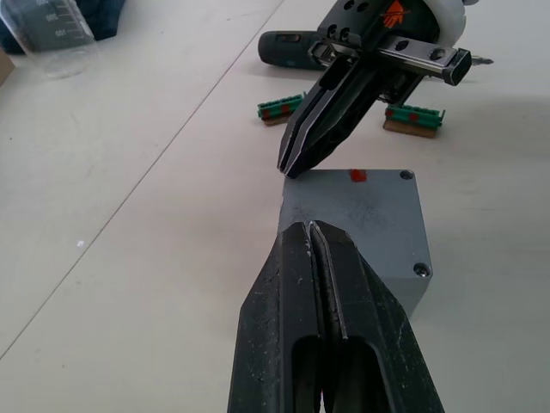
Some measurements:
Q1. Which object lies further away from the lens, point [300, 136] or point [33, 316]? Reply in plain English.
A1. Point [33, 316] lies farther out.

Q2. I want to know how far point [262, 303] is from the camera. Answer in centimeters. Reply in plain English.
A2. Looks like 6.4cm.

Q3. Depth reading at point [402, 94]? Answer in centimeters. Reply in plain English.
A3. It's 18.4cm away.

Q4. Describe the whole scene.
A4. Two black robotic grippers reach over a box on a pale, smooth surface, one from the bottom of the view and the other from the top right. Behind them lie two green connector-like pieces and a dark-handled tool. A clear container with measurement markings is in the top left corner, next to something dark blue.

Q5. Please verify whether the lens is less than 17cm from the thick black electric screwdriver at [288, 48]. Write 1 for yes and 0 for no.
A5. 0

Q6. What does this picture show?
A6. It shows two black robot grippers at a box on a light tabletop, with a few small parts and a tool lying behind it.

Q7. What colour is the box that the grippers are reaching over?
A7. Grey

